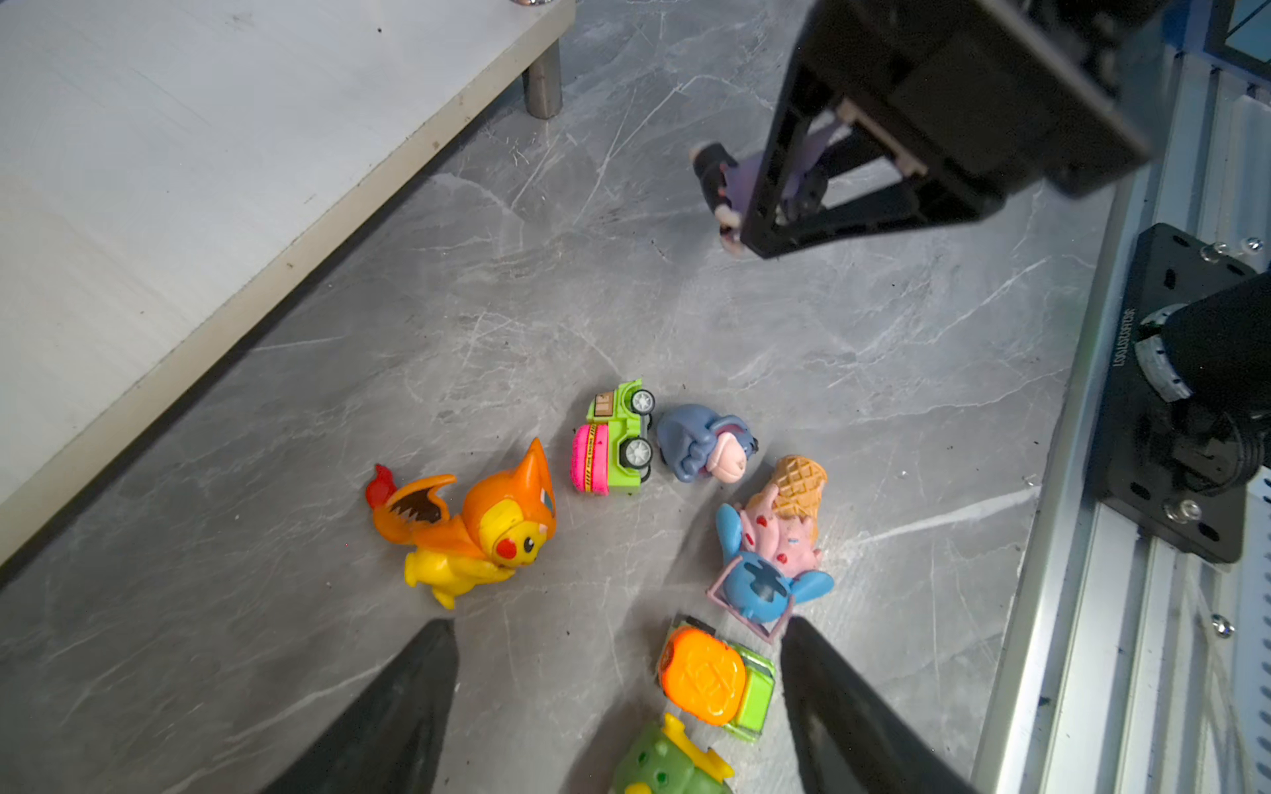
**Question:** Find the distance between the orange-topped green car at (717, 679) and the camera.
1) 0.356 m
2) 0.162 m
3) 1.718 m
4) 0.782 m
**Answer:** 2)

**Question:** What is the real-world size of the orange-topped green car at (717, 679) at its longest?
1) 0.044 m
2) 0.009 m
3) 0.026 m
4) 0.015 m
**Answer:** 1)

